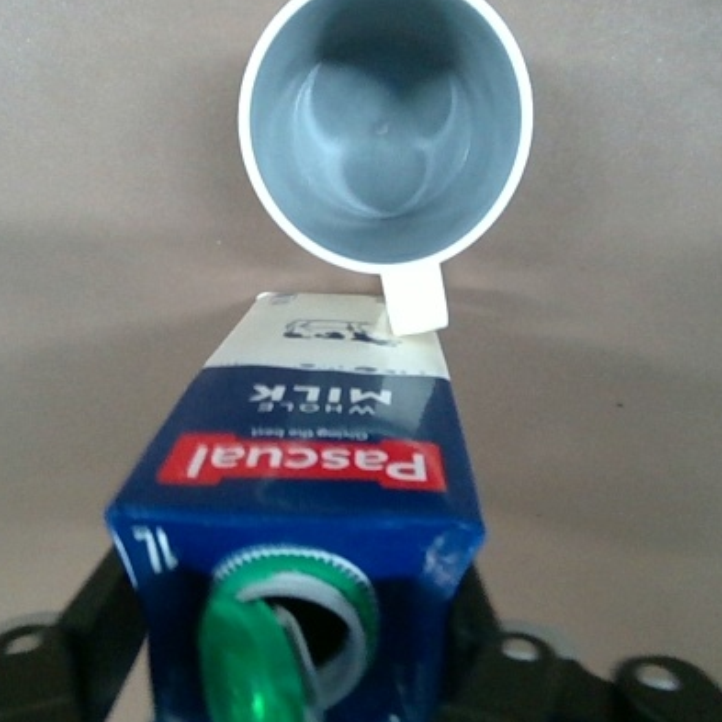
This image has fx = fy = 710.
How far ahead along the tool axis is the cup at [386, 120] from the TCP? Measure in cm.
12.8 cm

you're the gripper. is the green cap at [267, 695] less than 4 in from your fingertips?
yes

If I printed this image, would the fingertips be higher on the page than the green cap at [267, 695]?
yes

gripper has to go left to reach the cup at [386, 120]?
no

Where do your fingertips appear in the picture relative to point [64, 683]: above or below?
above

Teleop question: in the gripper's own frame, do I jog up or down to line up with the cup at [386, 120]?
up

